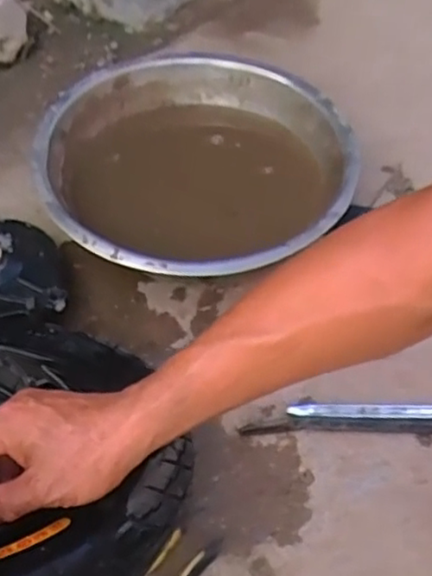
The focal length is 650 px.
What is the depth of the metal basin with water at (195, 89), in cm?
82.2
